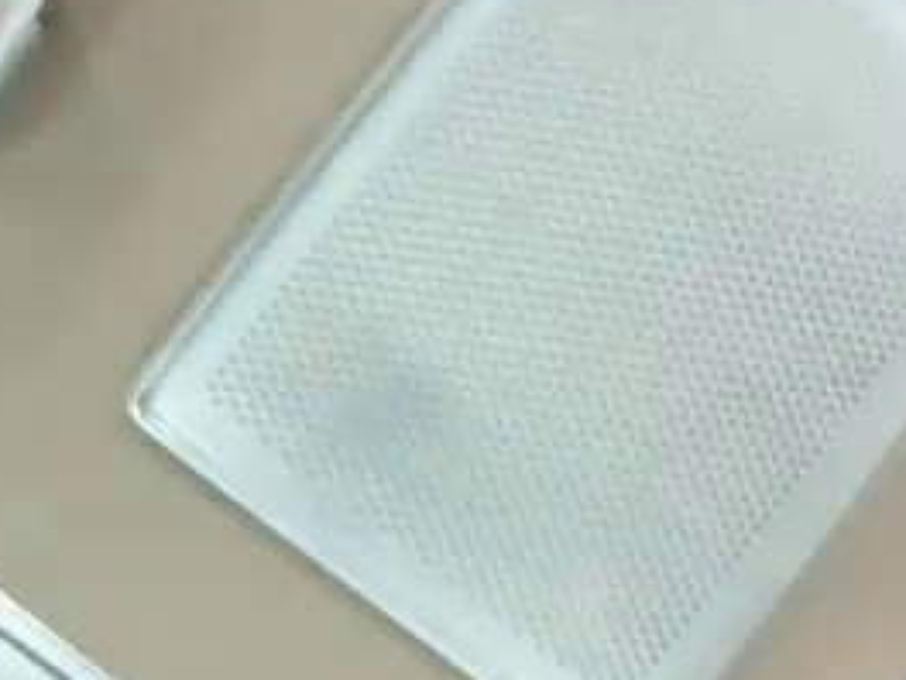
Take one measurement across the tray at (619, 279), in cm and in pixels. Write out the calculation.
Actual size ~ 30.7 cm
Edge pixels: (379, 75), (878, 468)
Size in the image = sqrt((878 - 379)**2 + (468 - 75)**2) = 635 px
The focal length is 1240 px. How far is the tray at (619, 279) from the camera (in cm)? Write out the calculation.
Depth = focal length * actual size / size in the image = 1240 * 30.7 / 635 = 59.9 cm
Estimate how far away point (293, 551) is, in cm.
58.8
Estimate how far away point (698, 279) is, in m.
0.57
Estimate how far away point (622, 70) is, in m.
0.56
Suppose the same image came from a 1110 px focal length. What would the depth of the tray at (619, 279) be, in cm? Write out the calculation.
Depth = focal length * actual size / size in the image = 1110 * 30.7 / 635 = 53.7 cm
